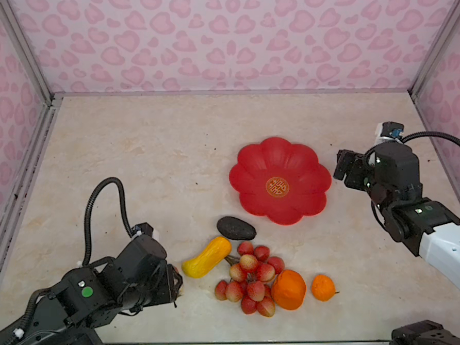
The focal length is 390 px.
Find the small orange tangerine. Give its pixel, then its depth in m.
(323, 286), 0.811 m
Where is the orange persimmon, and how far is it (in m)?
(289, 288), 0.792 m
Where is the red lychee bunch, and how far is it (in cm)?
(254, 273), 79.6 cm
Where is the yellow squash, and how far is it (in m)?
(195, 267), 0.841 m
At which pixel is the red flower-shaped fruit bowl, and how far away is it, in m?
(282, 182), 1.023 m
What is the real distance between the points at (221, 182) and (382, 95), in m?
0.612
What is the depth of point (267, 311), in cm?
77.3
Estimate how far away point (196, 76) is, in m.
1.220
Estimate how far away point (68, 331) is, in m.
0.515
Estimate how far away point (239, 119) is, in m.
1.176
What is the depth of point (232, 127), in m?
1.150
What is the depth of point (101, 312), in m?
0.537
